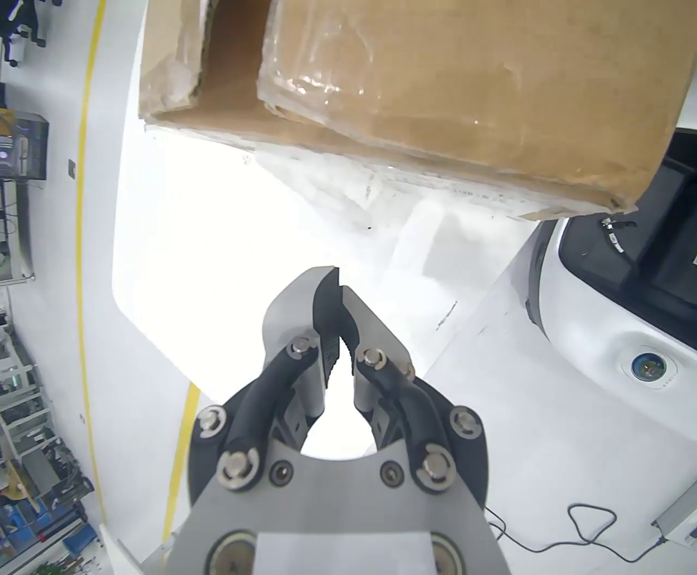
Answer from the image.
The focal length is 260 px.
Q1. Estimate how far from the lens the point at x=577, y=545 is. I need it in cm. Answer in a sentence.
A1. The camera is separated from the point at x=577, y=545 by 76.5 cm.

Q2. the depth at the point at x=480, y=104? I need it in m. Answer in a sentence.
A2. The point at x=480, y=104 sits 0.069 m from the camera.

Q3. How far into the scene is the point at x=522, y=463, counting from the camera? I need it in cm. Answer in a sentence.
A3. The point at x=522, y=463 has a depth from the camera of 81.0 cm.

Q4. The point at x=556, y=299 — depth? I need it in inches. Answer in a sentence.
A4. The distance from the camera to the point at x=556, y=299 is 18.5 in.

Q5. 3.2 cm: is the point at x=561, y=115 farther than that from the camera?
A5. Yes

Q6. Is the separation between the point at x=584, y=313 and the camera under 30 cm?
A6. No

